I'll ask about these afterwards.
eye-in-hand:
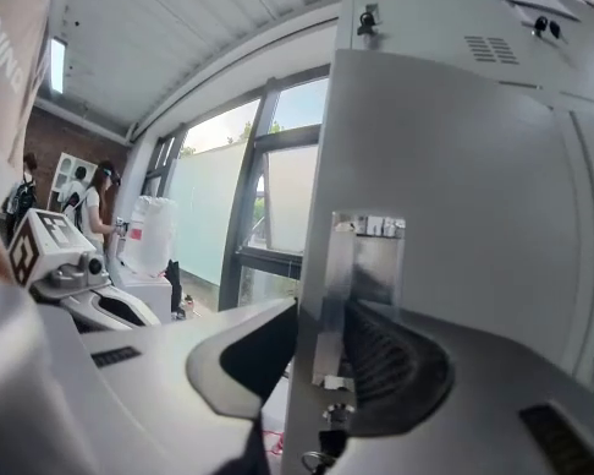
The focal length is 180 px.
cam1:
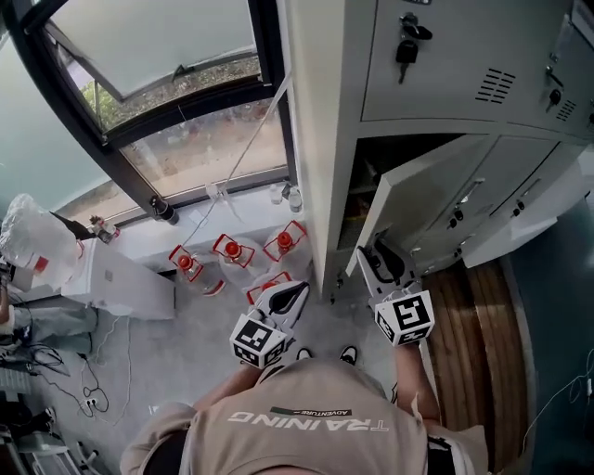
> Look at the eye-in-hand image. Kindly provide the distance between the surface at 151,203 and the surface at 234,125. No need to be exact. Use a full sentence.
The distance from the surface at 151,203 to the surface at 234,125 is 112 centimetres.
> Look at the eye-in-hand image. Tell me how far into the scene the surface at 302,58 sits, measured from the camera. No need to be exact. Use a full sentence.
Seen from the camera, the surface at 302,58 lies at a depth of 104 centimetres.
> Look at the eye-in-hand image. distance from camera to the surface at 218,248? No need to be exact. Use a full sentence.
The camera is separated from the surface at 218,248 by 146 centimetres.
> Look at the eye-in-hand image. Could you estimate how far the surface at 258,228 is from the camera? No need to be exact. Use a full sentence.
The image puts the surface at 258,228 at a depth of 129 centimetres.
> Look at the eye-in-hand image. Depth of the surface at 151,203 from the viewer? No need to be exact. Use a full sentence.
The scene depth at the surface at 151,203 is 93 centimetres.
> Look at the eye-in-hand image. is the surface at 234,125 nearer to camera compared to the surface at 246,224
No
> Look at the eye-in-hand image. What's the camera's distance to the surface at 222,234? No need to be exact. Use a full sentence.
The range from the camera to the surface at 222,234 is 144 centimetres.
